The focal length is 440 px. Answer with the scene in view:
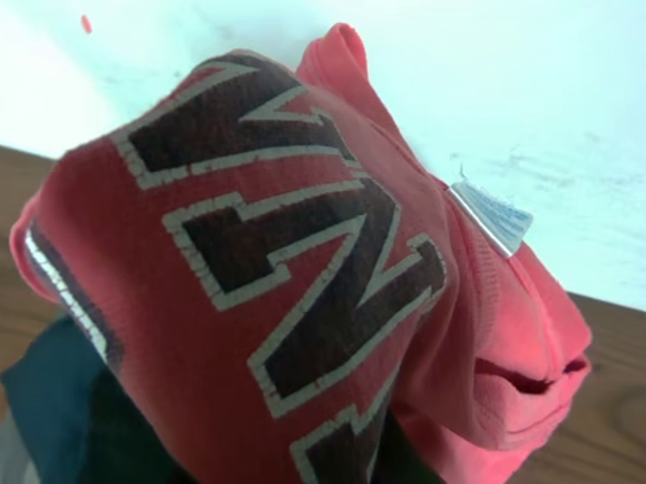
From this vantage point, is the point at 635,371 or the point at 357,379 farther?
the point at 635,371

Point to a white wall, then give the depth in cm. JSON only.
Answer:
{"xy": [568, 108], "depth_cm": 24.3}

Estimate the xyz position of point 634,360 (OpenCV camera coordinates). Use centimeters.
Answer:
(29.1, 11.2, 41.9)

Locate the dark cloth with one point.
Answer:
[58, 405]

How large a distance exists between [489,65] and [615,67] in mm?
58

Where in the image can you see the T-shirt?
[273, 270]

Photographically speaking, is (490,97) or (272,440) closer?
(272,440)

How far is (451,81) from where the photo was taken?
0.791ft

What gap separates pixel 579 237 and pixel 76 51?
0.385 m

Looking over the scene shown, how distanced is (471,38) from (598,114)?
0.285ft

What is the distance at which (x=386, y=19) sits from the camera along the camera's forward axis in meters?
0.216

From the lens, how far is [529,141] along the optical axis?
0.885ft

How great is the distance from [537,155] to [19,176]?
1.381 ft

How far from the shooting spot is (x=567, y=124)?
25.4 cm

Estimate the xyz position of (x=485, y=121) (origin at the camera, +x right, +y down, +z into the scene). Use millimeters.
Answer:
(95, -71, 262)

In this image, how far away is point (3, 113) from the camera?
1.135 feet

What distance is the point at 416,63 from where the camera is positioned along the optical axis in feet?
0.772

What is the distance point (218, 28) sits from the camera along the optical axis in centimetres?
23.7

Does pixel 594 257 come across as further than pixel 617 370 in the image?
No

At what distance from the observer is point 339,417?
6.3 cm
